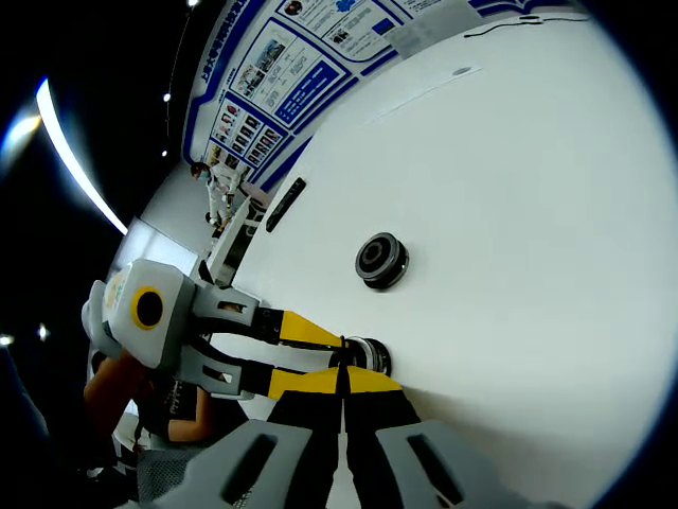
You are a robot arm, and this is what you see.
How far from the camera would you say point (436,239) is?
6.2 inches
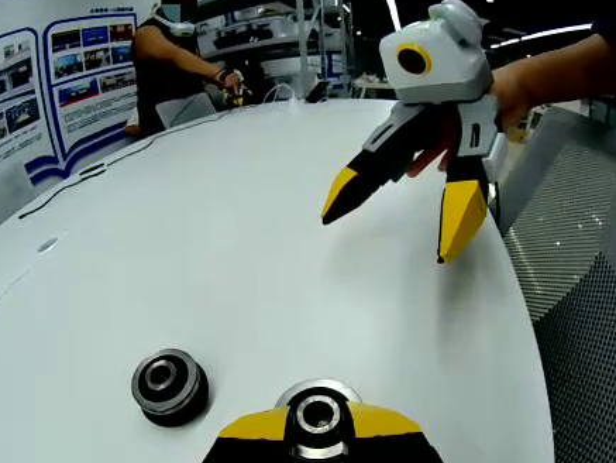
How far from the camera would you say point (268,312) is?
7.7 inches
